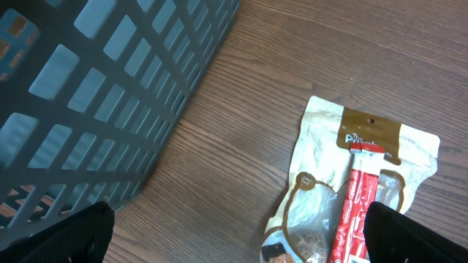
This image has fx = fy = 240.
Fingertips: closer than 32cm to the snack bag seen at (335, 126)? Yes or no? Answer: Yes
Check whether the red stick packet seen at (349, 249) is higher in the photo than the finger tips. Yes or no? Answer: No
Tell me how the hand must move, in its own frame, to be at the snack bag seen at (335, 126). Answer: Right by 12.3cm; down by 4.9cm; forward by 19.4cm
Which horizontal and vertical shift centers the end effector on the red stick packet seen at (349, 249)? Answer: Right by 11.4cm; down by 13.4cm
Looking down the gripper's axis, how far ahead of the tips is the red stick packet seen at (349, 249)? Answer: 8.7cm
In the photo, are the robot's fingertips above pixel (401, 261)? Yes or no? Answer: Yes
